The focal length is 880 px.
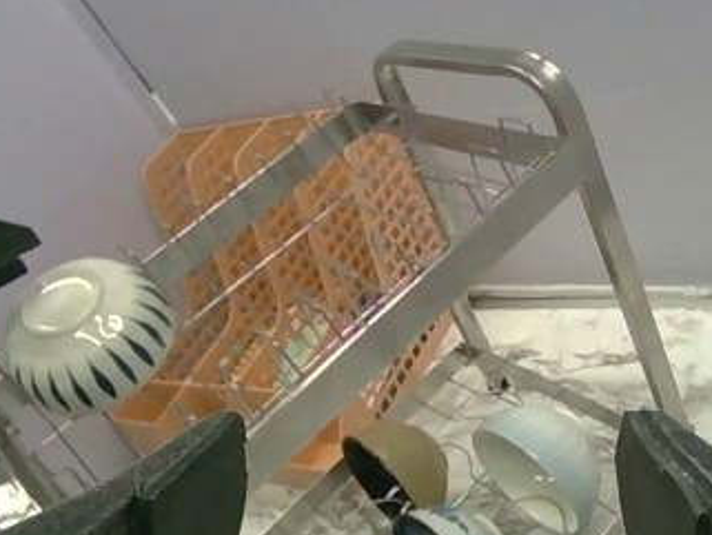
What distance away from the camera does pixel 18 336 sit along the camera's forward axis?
585mm

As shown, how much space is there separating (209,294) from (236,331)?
72 mm

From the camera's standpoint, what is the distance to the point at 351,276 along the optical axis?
40.13 inches

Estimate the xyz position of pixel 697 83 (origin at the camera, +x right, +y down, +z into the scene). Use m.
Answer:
(0.308, -0.167, 0.764)

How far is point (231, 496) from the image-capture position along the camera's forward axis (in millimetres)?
140

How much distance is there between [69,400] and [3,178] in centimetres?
50.0

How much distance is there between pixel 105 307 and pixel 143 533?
1.639ft

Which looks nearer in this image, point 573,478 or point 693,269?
point 573,478

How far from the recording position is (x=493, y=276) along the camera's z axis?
1.068 metres

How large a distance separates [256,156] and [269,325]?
9.06 inches

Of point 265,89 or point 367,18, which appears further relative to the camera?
point 265,89

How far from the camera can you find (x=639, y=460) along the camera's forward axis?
0.125 metres

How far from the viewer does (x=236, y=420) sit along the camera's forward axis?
14.4cm

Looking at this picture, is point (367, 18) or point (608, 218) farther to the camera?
point (367, 18)

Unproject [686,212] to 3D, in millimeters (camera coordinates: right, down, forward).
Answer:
(337, -57, 862)

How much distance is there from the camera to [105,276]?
59.8cm

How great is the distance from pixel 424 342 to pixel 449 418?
13.8 centimetres

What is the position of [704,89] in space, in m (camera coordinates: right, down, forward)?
(0.314, -0.161, 0.764)

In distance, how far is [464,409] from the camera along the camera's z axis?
91.0 cm

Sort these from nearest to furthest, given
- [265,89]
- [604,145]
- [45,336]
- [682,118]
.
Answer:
1. [45,336]
2. [682,118]
3. [604,145]
4. [265,89]

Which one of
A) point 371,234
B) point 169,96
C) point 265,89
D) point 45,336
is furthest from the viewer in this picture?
point 169,96

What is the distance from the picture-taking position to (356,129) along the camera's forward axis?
72.7 centimetres
